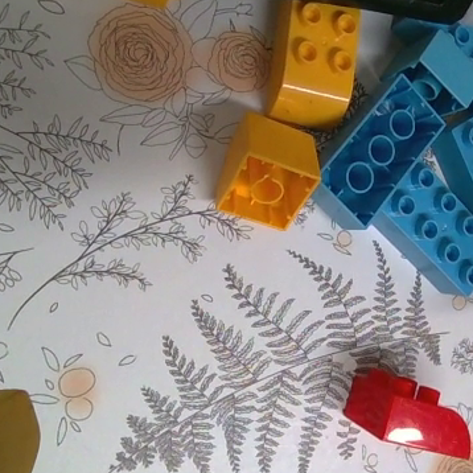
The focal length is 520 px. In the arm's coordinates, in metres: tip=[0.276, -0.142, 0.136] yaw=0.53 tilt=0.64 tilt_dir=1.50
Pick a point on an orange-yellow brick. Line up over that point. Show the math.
Orange-yellow brick: at (317, 35)
Spot straight below the gripper: (170, 326)
Gap right in the image ≈ 0.056 m
Gap up in the image ≈ 0.119 m
Image right, in the arm's axes = (cos(yaw), sin(yaw)) = (cos(0.53), sin(0.53)) = (0.863, 0.506)
Image up, in the arm's axes = (-sin(yaw), cos(yaw)) = (-0.506, 0.863)
Move = gap right * image right + gap up * image up = 0.056 * (0.863, 0.506) + 0.119 * (-0.506, 0.863) = (-0.012, 0.131) m
Target = tip + move = (0.276, -0.142) + (-0.012, 0.131) = (0.264, -0.011) m
Length of the move = sqrt((-0.012)^2 + 0.131^2) = 0.132 m
Lined up to begin with (within 0.02 m)? 0.132 >= 0.02, so no
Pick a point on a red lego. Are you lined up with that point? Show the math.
Red lego: at (385, 404)
Spot straight below the gripper: (170, 326)
Gap right in the image ≈ 0.082 m
Gap up in the image ≈ -0.033 m
Image right, in the arm's axes = (cos(yaw), sin(yaw)) = (cos(0.53), sin(0.53)) = (0.863, 0.506)
Image up, in the arm's axes = (-sin(yaw), cos(yaw)) = (-0.506, 0.863)
Move = gap right * image right + gap up * image up = 0.082 * (0.863, 0.506) + (-0.033) * (-0.506, 0.863) = (0.087, 0.013) m
Target = tip + move = (0.276, -0.142) + (0.087, 0.013) = (0.363, -0.129) m
Length of the move = sqrt(0.087^2 + 0.013^2) = 0.088 m
Lined up (within 0.02 m)? 0.088 >= 0.02, so no
